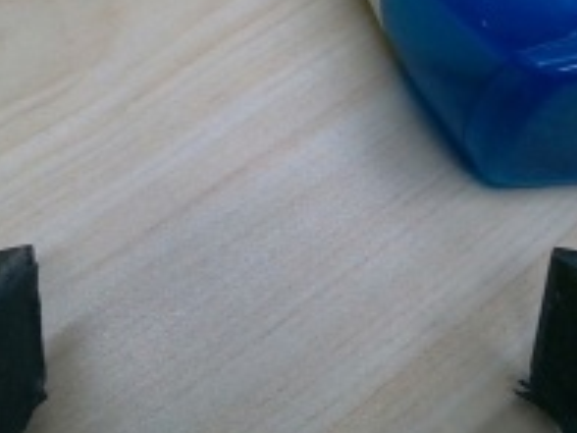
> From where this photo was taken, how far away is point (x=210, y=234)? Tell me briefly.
It's about 11.6 centimeters away.
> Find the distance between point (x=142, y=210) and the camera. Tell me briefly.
It's about 11.7 centimeters away.
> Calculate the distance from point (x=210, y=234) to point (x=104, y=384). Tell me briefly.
roughly 3.2 centimeters
